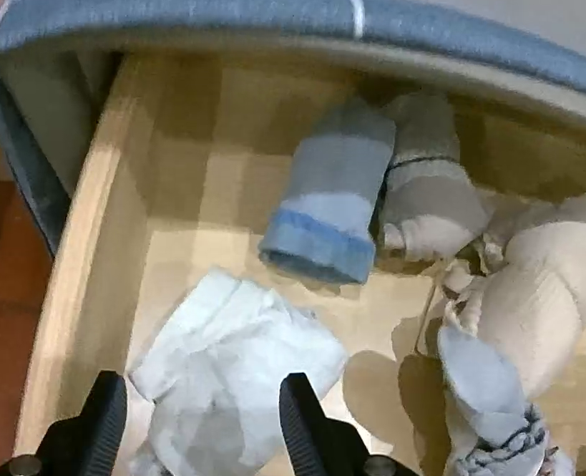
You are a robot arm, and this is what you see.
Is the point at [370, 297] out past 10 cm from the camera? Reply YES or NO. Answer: YES.
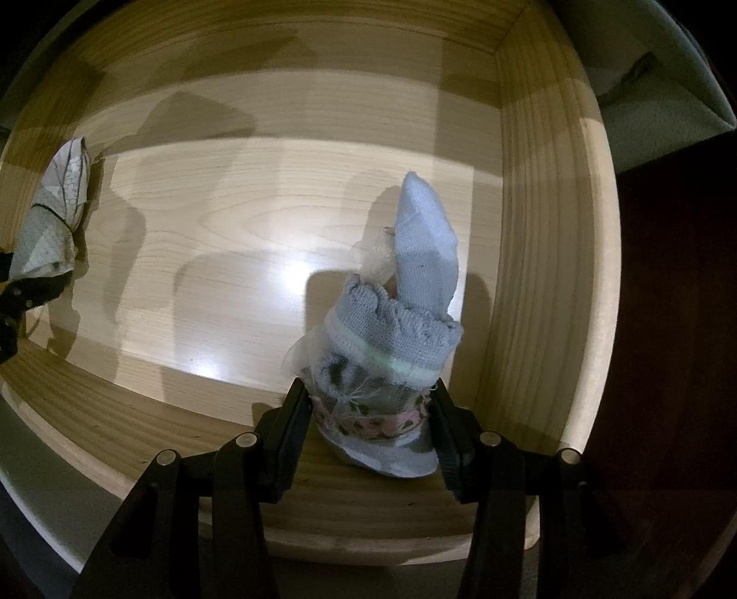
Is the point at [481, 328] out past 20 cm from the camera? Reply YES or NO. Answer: NO.
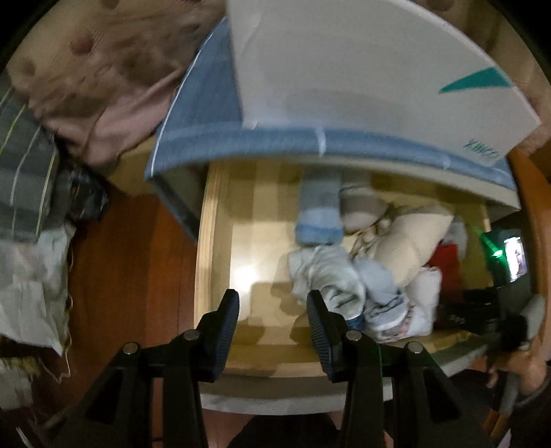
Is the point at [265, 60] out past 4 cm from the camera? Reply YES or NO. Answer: YES.
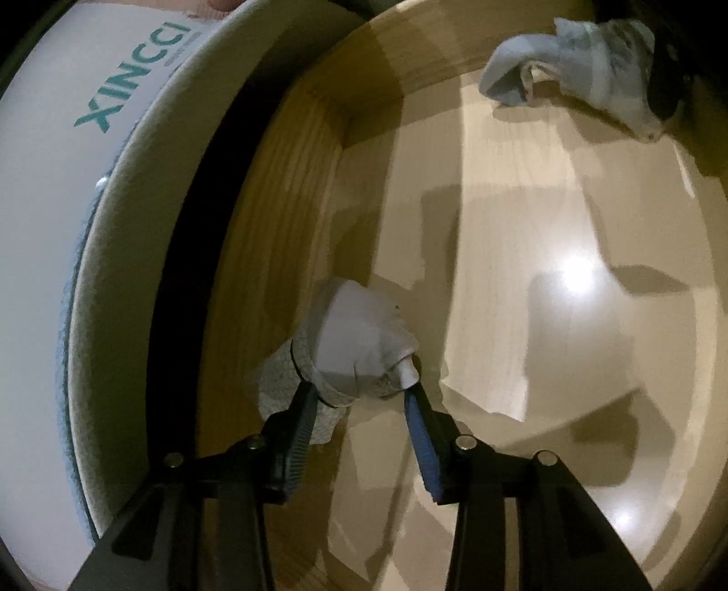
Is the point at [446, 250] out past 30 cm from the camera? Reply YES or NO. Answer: NO.
